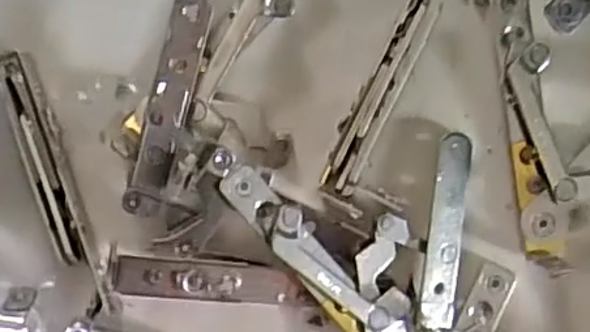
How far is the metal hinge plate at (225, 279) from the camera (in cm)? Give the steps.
Edge pixels: (113, 273), (304, 287)
True size ≈ 9.5 cm
Size in the image = √((304 - 113)² + (287 - 273)²) = 192 px
Focal length ≈ 770 px
Distance from the camera = focal length · true size / size in the image = 770 · 9.5 / 192 = 38.1 cm
